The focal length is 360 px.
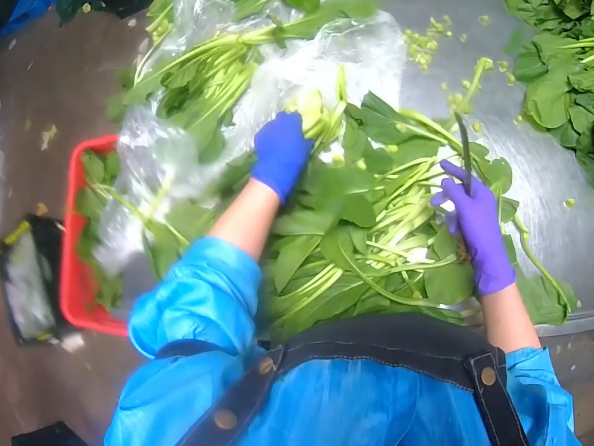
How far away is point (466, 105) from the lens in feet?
1.806

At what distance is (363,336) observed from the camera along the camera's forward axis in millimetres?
297

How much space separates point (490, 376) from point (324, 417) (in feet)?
0.453

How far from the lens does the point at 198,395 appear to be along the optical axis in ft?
0.702

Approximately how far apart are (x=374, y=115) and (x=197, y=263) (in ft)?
1.273

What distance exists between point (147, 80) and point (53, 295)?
54.84 inches

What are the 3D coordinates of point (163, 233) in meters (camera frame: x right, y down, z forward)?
(-0.227, 0.019, 0.585)

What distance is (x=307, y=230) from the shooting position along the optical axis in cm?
52.2

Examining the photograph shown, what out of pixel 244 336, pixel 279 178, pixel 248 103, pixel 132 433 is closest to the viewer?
pixel 132 433

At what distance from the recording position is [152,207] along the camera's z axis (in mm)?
599

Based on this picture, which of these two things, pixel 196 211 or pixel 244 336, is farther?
pixel 196 211

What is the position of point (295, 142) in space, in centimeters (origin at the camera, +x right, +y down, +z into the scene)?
(-0.1, -11.0, 48.5)

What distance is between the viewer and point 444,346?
27.5cm

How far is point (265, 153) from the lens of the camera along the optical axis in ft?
1.520

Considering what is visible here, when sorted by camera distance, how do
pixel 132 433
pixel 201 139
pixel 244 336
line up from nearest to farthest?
pixel 132 433, pixel 244 336, pixel 201 139

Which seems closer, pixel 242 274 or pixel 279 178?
pixel 242 274

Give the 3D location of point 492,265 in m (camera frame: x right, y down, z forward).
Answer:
(0.236, 0.051, 0.380)

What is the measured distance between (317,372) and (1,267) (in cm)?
211.0

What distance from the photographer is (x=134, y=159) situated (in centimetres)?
59.6

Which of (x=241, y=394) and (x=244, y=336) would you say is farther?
(x=244, y=336)

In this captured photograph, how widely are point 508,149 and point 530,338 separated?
0.325 meters

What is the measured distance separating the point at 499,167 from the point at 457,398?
0.426 m

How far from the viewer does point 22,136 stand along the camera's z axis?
172.4 cm
